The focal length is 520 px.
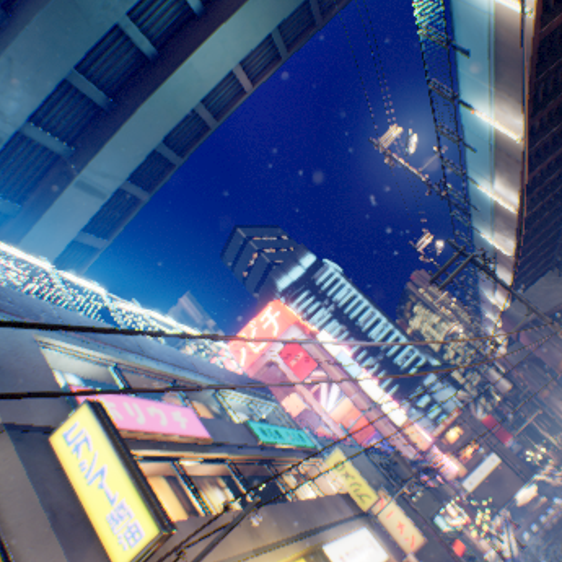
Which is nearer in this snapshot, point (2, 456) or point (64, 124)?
point (2, 456)

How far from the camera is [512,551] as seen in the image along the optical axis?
3128cm

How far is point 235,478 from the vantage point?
1517cm

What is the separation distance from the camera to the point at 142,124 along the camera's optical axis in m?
23.4

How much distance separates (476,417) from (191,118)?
6362cm

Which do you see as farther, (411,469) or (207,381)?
(411,469)

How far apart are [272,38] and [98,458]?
23.6 meters

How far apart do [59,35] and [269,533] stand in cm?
1773

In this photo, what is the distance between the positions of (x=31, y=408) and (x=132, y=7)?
16387 millimetres

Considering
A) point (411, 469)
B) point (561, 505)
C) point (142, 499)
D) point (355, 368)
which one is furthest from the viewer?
point (355, 368)

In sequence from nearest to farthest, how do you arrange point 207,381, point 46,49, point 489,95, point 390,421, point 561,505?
point 489,95
point 207,381
point 46,49
point 561,505
point 390,421

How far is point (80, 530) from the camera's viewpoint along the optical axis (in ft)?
25.4

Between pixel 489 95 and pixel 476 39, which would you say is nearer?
pixel 476 39

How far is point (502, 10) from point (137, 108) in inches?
629

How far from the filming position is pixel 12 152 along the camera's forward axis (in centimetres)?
2246

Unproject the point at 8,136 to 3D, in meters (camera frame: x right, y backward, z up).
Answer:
(-10.20, -20.22, 5.52)

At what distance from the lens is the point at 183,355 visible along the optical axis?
17711 millimetres

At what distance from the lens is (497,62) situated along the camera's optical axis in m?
13.3

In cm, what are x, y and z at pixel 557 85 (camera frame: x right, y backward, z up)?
(819, -1469, 578)

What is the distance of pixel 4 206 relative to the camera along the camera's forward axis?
77.0 feet

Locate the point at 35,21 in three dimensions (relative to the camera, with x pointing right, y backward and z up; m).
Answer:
(-8.34, -18.09, 8.89)

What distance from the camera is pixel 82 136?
937 inches

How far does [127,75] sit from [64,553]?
67.8ft
